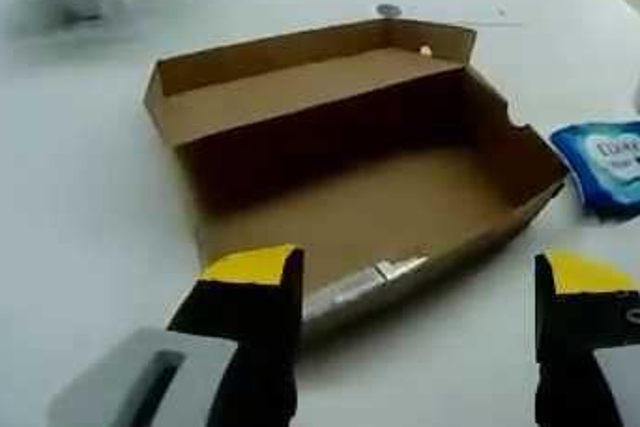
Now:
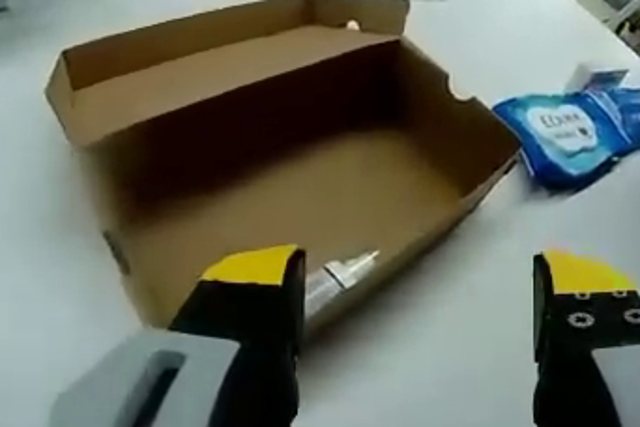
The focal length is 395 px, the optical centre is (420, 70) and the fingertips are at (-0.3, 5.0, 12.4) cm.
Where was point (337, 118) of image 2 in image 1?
[411, 136]
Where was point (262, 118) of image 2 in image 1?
[339, 133]
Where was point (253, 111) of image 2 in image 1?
[333, 125]
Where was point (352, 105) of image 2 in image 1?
[424, 125]
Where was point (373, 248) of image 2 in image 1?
[422, 251]
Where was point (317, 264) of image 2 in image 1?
[367, 263]
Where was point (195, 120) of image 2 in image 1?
[280, 130]
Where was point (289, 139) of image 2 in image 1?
[362, 152]
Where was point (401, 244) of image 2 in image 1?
[444, 249]
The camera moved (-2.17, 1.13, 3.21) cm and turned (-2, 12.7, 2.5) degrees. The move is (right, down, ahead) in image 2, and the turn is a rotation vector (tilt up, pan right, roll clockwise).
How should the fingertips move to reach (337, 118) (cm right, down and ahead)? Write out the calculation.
Match in image 1: (411, 136)
Lens distortion: too large to triangulate
Estimated depth ≈ 36.8 cm
Right of the camera = (x - centre x) · depth / focal length = (337 - 420) · 36.8 / 395 = -7.7 cm
Down from the camera = (y - centre y) · depth / focal length = (118 - 70) · 36.8 / 395 = 4.5 cm
Offset = (right, down, depth) - fingertips = (-7.7, 4.5, 36.8) - (-0.3, 5.0, 12.4) = (-7.4, -0.5, 24.4) cm
If I closed now, would that point be between the fingertips? no
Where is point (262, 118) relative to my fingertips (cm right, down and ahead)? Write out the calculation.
Match in image 1: (339, 133)
Lens distortion: too large to triangulate
Estimated depth ≈ 29.3 cm
Right of the camera ≈ -12.4 cm
Down from the camera ≈ 3.8 cm
Offset = (right, down, depth) - fingertips = (-12.4, 3.8, 29.3) - (-0.3, 5.0, 12.4) = (-12.1, -1.2, 16.9) cm
If I closed now, would that point be between the fingertips? no
